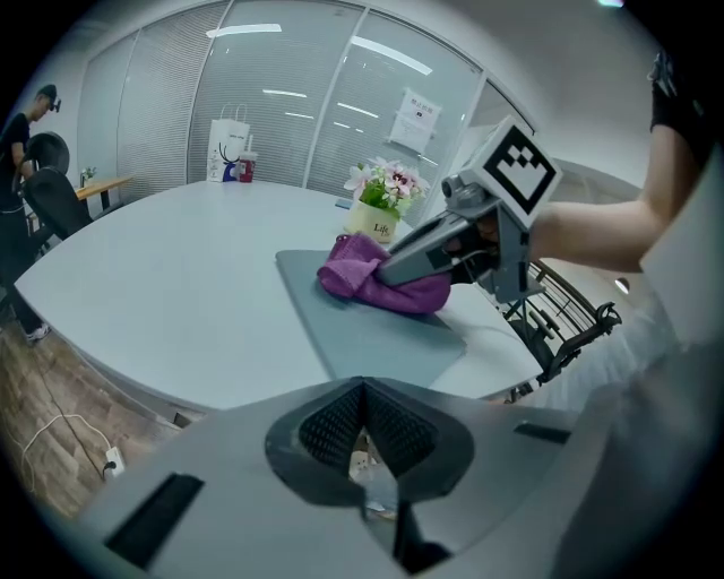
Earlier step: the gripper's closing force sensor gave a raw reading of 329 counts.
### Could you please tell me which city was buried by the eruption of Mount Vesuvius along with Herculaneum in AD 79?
Pompeii was buried along with Herculaneum.

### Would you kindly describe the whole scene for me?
A white table holds a grey mat, a potted arrangement of pink and white flowers, a white paper bag and a red cup, while a gripper with a black-and-white marker holds a purple cloth. Behind the table are glass partitions with blinds, and a person in dark clothes and a cap stands at the left near some black chairs. Another gripper's jaws are visible in the foreground.

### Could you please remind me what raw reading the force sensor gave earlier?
The force sensor gave a raw reading of 329 counts.

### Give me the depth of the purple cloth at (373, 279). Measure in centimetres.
18.2

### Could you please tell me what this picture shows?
A hand-held gripper is holding a purple cloth over a grey mat on a white table in an office-like room.

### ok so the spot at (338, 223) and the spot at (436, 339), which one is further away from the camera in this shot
spot at (338, 223)

